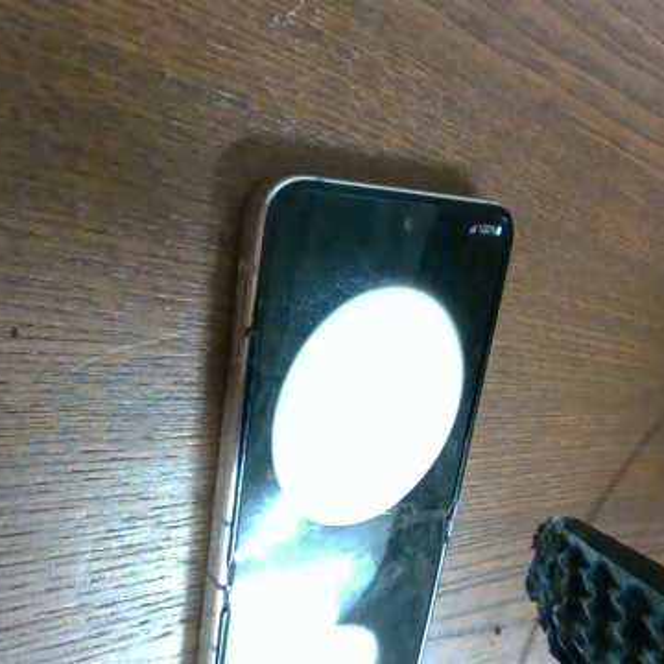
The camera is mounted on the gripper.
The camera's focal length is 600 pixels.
- sideways offset of the phone at (373, 260) from fingertips: Right by 23 mm
- end effector to the phone at (373, 260) axial: 46 mm
- Aim at the phone at (373, 260) image vertical direction: Up
